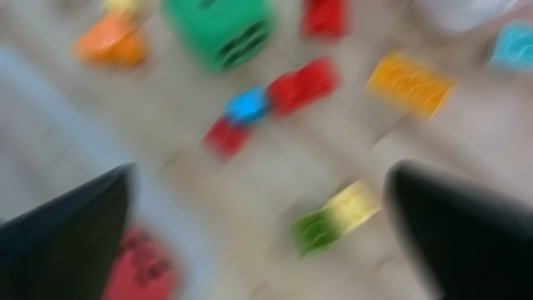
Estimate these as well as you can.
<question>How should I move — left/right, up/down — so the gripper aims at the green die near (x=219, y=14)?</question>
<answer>Just 26 millimeters to the left and 38 millimeters up.</answer>
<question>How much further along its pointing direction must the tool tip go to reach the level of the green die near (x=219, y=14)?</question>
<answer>Something like 232 millimeters.</answer>
